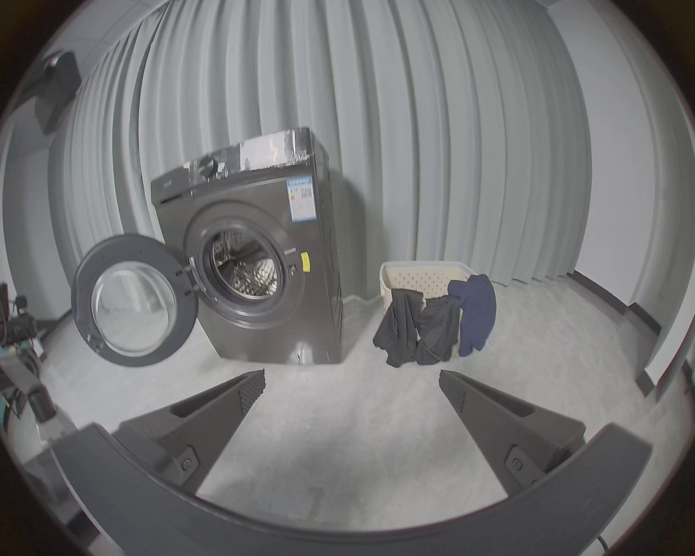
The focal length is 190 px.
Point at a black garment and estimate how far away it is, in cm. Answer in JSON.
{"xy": [396, 335], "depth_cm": 60.5}
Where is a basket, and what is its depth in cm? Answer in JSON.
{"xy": [428, 277], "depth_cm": 82.2}
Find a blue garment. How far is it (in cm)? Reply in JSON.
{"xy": [476, 300], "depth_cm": 54.7}
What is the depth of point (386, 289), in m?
0.631
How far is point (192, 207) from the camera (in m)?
0.456
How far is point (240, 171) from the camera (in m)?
0.413
